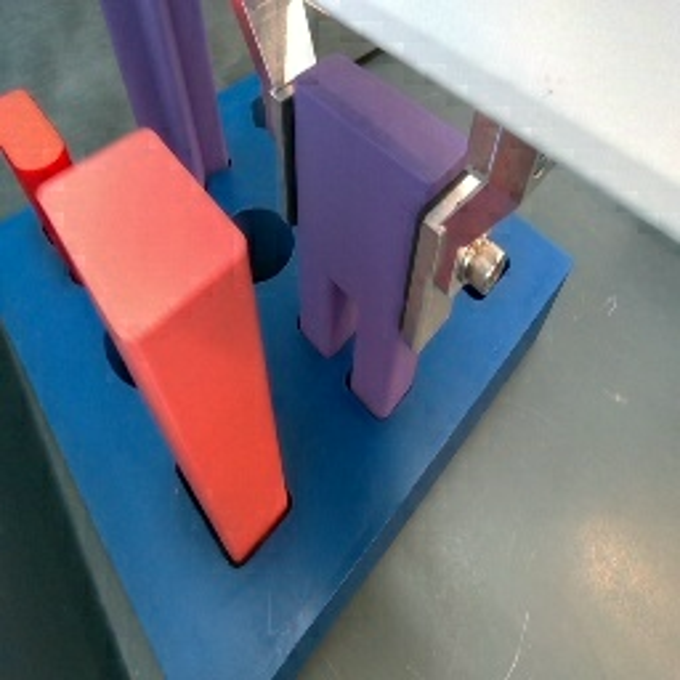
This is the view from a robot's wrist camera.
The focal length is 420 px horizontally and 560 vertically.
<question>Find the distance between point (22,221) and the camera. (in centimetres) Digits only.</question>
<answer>22.9</answer>
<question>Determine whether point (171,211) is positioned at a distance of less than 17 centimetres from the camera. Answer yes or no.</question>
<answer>Yes.</answer>
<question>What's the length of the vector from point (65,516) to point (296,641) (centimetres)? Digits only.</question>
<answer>12.2</answer>
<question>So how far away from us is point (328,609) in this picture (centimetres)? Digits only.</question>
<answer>15.1</answer>
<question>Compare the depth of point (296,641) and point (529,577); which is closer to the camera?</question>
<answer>point (296,641)</answer>
